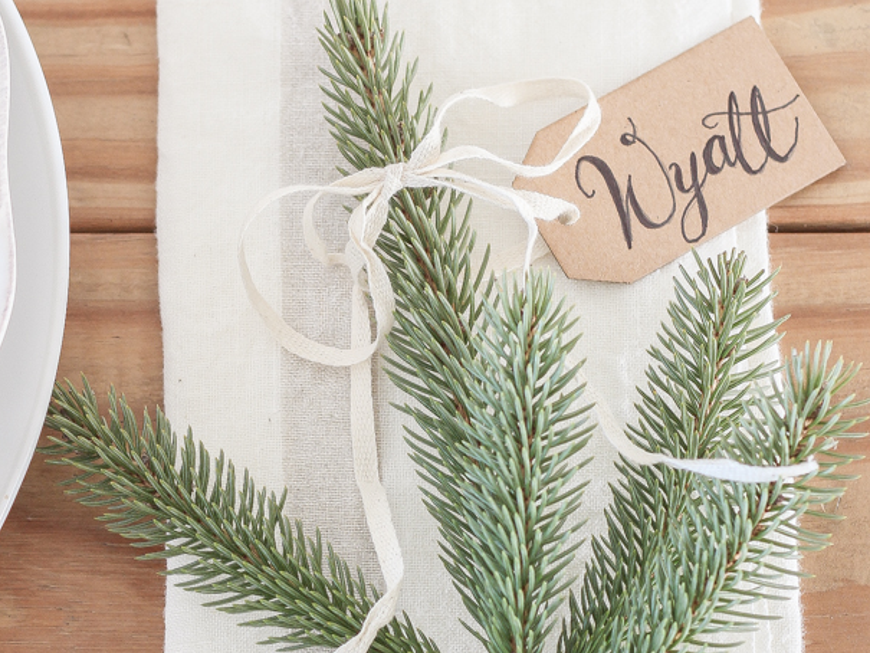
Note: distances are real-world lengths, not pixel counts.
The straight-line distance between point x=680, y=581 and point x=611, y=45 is 5 inches.
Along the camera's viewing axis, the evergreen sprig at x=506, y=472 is 12 inches out.
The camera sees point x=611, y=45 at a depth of 15 inches.
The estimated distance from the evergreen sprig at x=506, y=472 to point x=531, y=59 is 5 inches.
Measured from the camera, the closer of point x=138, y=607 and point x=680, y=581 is point x=680, y=581.
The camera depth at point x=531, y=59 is 15 inches.
